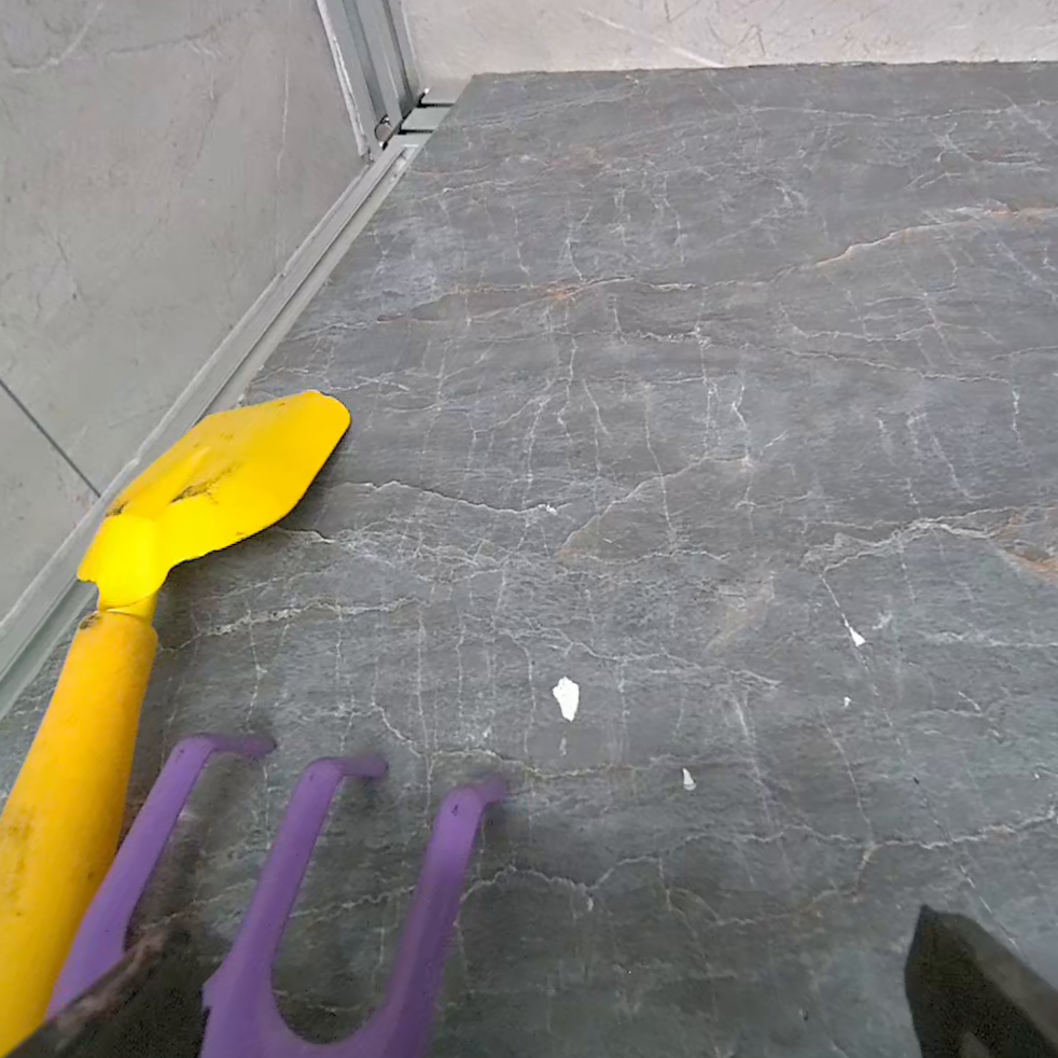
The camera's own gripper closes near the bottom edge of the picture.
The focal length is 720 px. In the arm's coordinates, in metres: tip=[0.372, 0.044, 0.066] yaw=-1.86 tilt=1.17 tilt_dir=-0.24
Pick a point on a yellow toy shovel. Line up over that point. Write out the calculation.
Yellow toy shovel: pixel (228, 481)
Going straight down, the gripper lands at: (589, 1054)
Offset right in the picture: about -0.092 m
Offset up in the picture: about 0.123 m
Picture right, in the arm's axes = (cos(yaw), sin(yaw)) = (cos(-1.86), sin(-1.86)) = (-0.285, -0.958)
Picture up, in the arm's axes = (-sin(yaw), cos(yaw)) = (0.958, -0.285)
Move = offset right * picture right + offset up * picture up = -0.092 * (-0.285, -0.958) + 0.123 * (0.958, -0.285) = (0.144, 0.053) m
New position = tip + move = (0.372, 0.044) + (0.144, 0.053) = (0.516, 0.097) m
Length of the move = sqrt(0.144^2 + 0.053^2) = 0.153 m
Already lined up (within 0.02 m)? 0.153 >= 0.02, so no
